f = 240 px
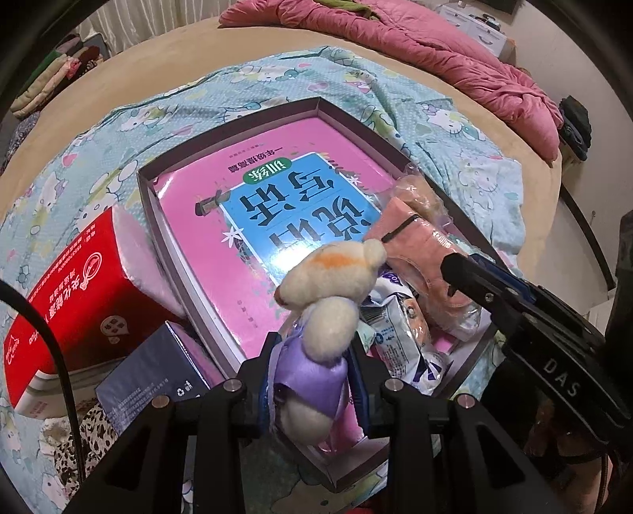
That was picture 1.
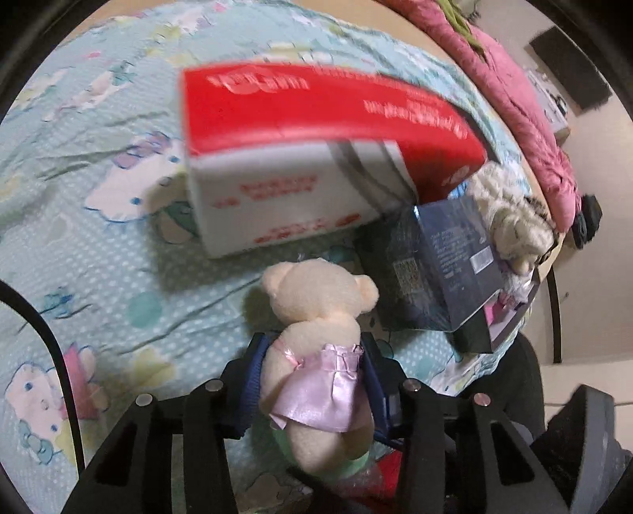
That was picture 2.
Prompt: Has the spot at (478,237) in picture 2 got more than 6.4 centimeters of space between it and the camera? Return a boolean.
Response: True

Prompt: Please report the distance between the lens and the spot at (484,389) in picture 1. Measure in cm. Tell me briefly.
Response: Roughly 15.7 centimeters.

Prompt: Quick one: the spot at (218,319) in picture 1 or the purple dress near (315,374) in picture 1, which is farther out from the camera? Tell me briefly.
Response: It's the spot at (218,319) in picture 1.

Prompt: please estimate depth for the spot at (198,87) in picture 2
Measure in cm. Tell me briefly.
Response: Maybe 6.1 centimeters.

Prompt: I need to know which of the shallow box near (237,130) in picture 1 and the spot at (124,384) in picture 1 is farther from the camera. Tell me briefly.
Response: Probably the shallow box near (237,130) in picture 1.

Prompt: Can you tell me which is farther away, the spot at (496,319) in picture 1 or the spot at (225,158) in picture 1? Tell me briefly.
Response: My answer is the spot at (225,158) in picture 1.

